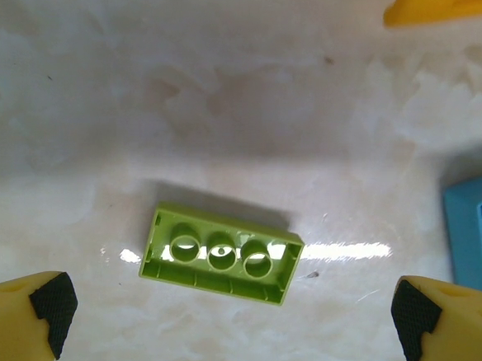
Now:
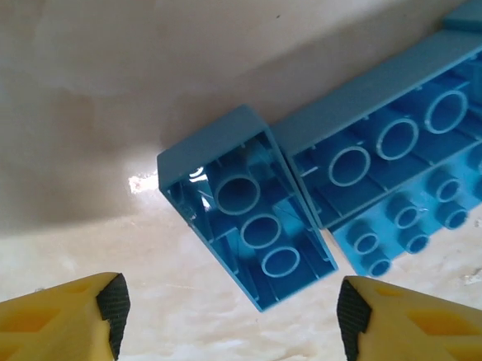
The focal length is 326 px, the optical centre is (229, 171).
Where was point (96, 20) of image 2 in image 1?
[439, 102]
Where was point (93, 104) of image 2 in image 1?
[415, 148]
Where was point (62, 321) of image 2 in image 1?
on the gripper
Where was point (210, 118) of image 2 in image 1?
[474, 174]
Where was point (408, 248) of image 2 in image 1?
out of view
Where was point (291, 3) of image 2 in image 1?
out of view
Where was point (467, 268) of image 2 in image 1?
out of view
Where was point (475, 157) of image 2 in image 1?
out of view
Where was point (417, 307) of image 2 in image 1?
on the gripper
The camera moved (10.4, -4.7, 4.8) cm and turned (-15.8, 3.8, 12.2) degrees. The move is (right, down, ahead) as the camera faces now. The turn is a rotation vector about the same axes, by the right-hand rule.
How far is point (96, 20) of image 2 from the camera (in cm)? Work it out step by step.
Match in image 1: (439, 102)
Lens distortion: small
With the camera's turn undone = (439, 102) rotated by (15.8, -3.8, -12.2) degrees = (402, -41)
Disparity in x = 402 − 96 = 306 px
Pixels from centre = 402 − 229 = 173 px
Depth = (focal length × move right − pixels from centre × move ahead) / disparity = (326 × 10.4 − 173 × 4.8) / 306 = (3390.4 − 830.4) / 306 = 2560 / 306 = 8.4 cm
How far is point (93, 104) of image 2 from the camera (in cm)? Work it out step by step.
Match in image 1: (415, 148)
Lens distortion: small
With the camera's turn undone = (415, 148) rotated by (15.8, -3.8, -12.2) degrees = (381, 17)
Disparity in x = 381 − 93 = 288 px
Pixels from centre = 381 − 229 = 152 px
Depth = (focal length × move right − pixels from centre × move ahead) / disparity = (326 × 10.4 − 152 × 4.8) / 288 = (3390.4 − 729.6) / 288 = 2660.8 / 288 = 9.2 cm
